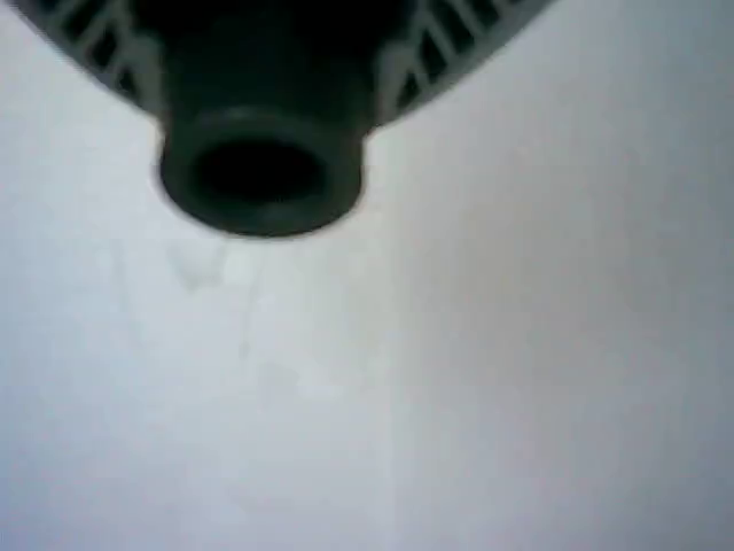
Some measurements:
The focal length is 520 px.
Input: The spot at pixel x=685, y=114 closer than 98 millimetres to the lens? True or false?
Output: False.
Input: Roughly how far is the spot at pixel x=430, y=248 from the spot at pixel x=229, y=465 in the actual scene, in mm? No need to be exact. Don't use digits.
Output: One hundred thirty-three millimetres.
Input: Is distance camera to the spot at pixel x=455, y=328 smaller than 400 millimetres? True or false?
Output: True.
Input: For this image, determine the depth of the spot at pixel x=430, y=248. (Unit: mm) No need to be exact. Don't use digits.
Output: Two hundred forty-one millimetres.
